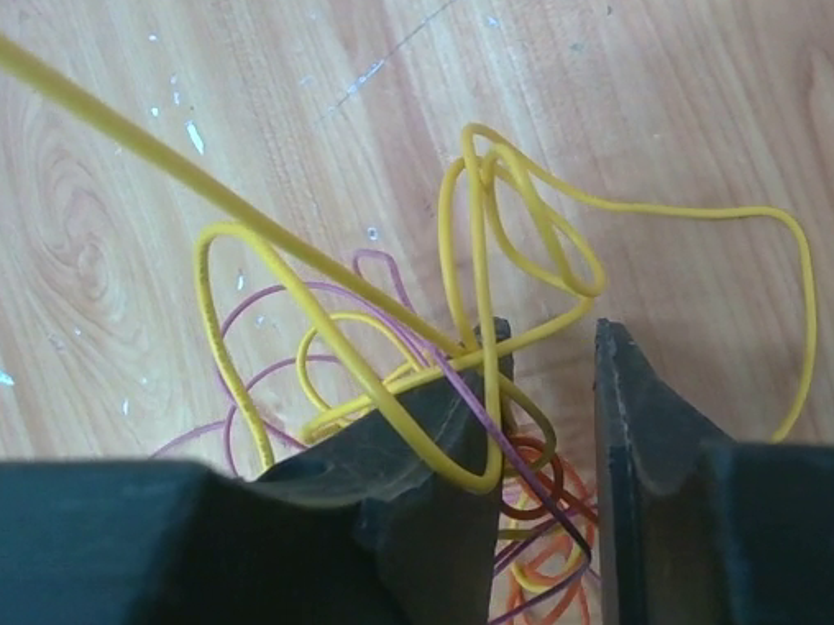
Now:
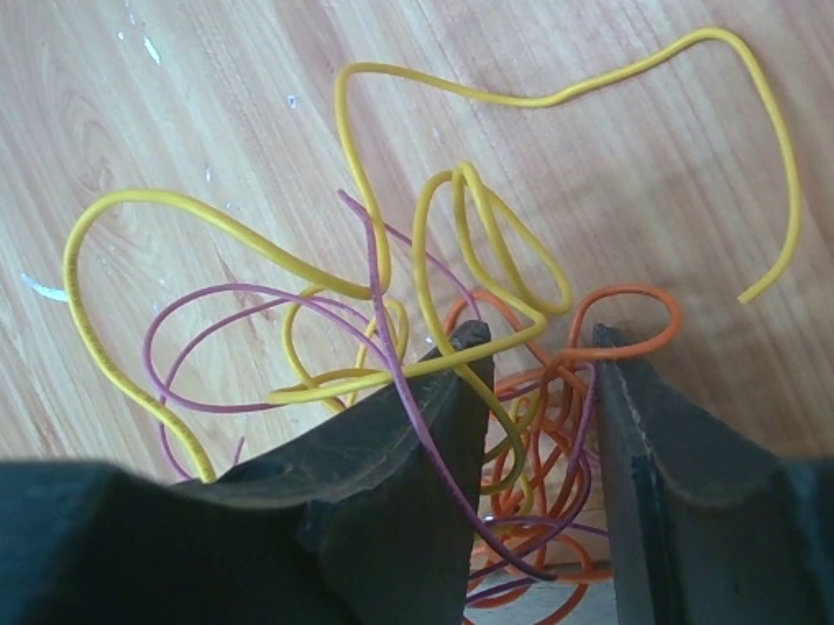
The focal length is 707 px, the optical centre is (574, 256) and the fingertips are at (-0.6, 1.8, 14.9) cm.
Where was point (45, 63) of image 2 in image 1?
[31, 113]
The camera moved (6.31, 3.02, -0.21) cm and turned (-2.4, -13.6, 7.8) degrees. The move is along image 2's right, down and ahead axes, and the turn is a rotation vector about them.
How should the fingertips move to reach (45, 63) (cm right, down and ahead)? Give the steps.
In image 1: (31, 113)
Lens distortion: small
Corrected for the turn = (31, 113) rotated by (2.4, 13.6, -7.8) degrees = (244, 159)
Parallax in x = 244 - 45 = 199 px
Pixels from centre = 244 - 574 = -330 px
Depth = (focal length * move right - pixels from centre * move ahead) / parallax = (707 * 6.31 - (-330) * (-0.21)) / 199 = (4461.17 - 69.3) / 199 = 4391.87 / 199 = 22.1 cm
Right of the camera: about -16.8 cm
Down from the camera: about -6.1 cm
Offset = (right, down, depth) - fingertips = (-16.8, -6.1, 22.1) - (-0.6, 1.8, 14.9) = (-16.2, -7.9, 7.2) cm
Between the fingers? no
